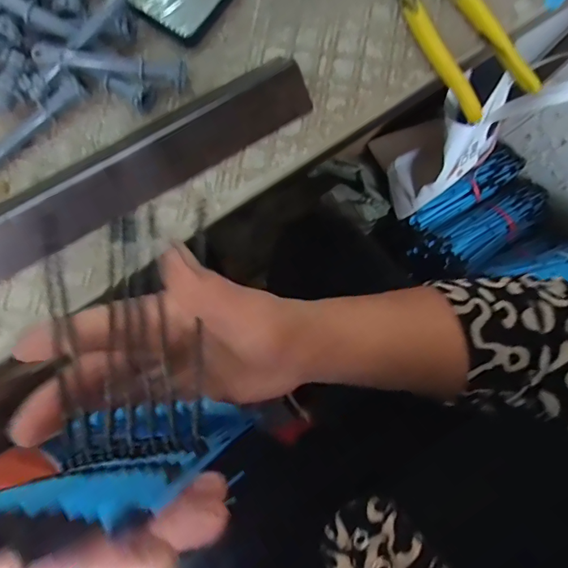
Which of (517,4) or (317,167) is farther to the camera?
(317,167)

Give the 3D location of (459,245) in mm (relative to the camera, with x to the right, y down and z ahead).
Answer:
(336, -75, 847)

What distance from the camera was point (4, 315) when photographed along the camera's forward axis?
281mm

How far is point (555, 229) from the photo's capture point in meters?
0.994

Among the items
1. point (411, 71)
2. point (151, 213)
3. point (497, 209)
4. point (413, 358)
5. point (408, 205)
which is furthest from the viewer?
point (497, 209)

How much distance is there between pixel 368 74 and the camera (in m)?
0.307

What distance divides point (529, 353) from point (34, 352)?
0.275 metres

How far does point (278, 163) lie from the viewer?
0.298 metres

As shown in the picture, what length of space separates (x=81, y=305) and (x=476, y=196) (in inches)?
34.75

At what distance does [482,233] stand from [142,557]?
0.880 metres

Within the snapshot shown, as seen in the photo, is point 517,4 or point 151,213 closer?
point 151,213

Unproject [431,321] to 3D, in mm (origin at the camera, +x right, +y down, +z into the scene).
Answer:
(91, 22, 274)

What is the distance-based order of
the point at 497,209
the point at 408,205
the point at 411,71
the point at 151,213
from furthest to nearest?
the point at 497,209, the point at 408,205, the point at 411,71, the point at 151,213

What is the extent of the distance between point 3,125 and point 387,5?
0.948 ft

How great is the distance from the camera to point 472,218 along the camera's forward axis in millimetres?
896

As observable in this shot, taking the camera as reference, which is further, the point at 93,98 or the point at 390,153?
the point at 390,153

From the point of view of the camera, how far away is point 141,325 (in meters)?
0.213

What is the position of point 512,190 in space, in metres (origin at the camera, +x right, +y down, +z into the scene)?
(0.492, -0.203, 0.948)

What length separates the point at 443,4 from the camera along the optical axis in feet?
1.041

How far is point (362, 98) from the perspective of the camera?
306 millimetres

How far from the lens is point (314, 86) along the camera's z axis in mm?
306

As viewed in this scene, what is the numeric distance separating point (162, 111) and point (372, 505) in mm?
278

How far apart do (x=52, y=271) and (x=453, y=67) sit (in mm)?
284
